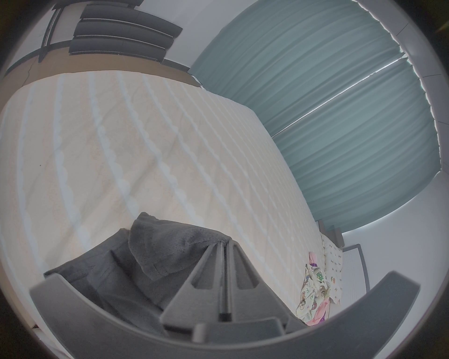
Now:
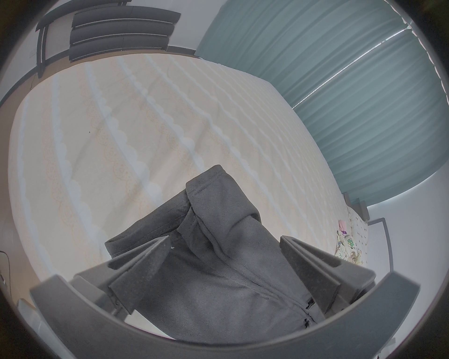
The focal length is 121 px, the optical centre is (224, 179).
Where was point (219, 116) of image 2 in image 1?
[173, 151]
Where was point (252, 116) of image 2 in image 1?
[216, 150]
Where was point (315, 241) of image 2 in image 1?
[274, 283]
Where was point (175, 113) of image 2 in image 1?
[121, 148]
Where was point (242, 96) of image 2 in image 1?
[212, 126]
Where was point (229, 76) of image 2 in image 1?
[205, 102]
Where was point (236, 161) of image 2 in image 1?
[178, 205]
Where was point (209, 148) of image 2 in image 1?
[148, 192]
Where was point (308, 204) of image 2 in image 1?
[269, 245]
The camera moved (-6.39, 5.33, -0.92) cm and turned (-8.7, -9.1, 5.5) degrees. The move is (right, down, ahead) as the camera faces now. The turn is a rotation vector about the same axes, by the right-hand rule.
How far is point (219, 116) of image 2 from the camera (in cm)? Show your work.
In image 1: (173, 151)
Lens distortion: too large to triangulate
Depth ≈ 24.8 cm
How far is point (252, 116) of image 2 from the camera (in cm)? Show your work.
In image 1: (216, 150)
Lens distortion: too large to triangulate
Depth ≈ 33.7 cm
